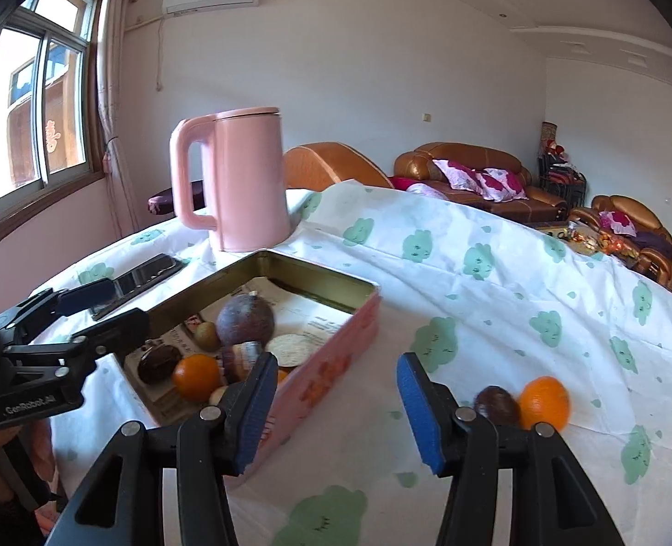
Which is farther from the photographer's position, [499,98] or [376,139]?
[499,98]

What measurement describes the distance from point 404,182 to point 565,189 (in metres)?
2.917

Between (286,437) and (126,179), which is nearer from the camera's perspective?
(286,437)

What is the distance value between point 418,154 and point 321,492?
2.764 metres

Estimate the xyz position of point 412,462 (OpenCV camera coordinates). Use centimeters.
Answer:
(4.9, 11.9, 14.4)

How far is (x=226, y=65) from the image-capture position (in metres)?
1.702

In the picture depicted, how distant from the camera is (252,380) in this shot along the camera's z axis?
0.302ft

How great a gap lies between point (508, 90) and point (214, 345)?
13.850 ft

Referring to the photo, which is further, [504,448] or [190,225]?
[190,225]

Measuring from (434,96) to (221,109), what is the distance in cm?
209.6

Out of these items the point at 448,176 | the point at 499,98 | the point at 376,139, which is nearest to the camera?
the point at 448,176

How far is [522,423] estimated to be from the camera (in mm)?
142

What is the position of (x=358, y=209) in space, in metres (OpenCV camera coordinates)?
(0.037, -0.105, 0.456)

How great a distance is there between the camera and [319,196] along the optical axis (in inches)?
19.36

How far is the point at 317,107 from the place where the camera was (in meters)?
2.148

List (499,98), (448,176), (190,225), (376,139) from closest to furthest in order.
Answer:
(190,225)
(448,176)
(376,139)
(499,98)

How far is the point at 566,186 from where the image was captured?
268.3 centimetres

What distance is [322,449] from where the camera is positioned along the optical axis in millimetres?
155

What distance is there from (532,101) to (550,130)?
572 millimetres

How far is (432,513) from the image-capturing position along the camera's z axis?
0.364ft

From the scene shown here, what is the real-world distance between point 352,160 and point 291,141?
1142 millimetres

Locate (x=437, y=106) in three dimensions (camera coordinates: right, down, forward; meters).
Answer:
(1.073, -1.784, 2.497)

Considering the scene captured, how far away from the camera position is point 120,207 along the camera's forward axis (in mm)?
1537
